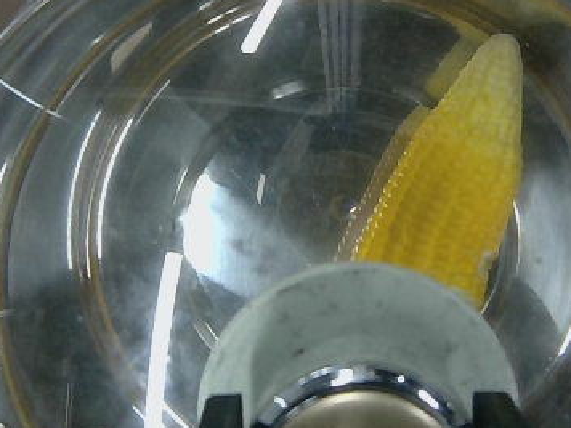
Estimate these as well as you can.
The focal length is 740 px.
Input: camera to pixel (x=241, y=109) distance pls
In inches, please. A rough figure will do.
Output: 10in
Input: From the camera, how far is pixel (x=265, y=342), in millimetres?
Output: 155mm
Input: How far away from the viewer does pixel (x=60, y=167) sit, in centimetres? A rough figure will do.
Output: 22cm
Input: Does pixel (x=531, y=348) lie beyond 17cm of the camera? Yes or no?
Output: yes
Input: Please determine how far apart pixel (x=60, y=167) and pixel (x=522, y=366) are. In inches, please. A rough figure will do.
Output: 7in
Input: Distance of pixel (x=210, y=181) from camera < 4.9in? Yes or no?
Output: no
